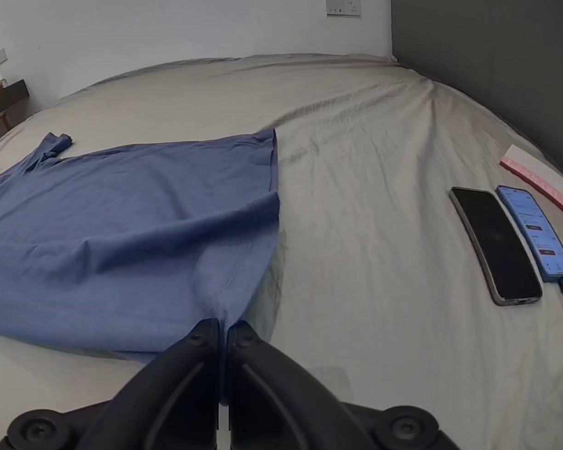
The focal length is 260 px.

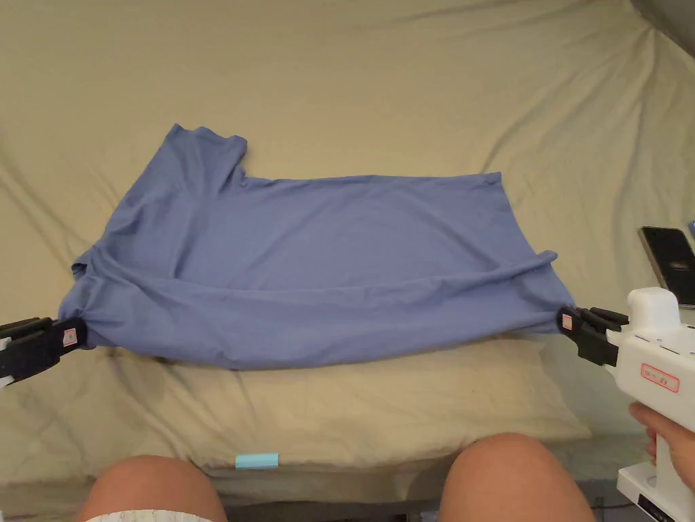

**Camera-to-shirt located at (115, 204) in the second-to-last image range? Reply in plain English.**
The shirt located at (115, 204) in the second-to-last image is at a depth of 26.3cm.

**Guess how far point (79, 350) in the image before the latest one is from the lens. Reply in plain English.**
Point (79, 350) in the image before the latest one lies at roughly 14.4cm from the camera.

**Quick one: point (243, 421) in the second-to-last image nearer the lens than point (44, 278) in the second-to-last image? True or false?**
True

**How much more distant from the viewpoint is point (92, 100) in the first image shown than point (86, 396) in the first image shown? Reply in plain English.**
The range offset of point (92, 100) in the first image shown beyond point (86, 396) in the first image shown is 64.6cm.

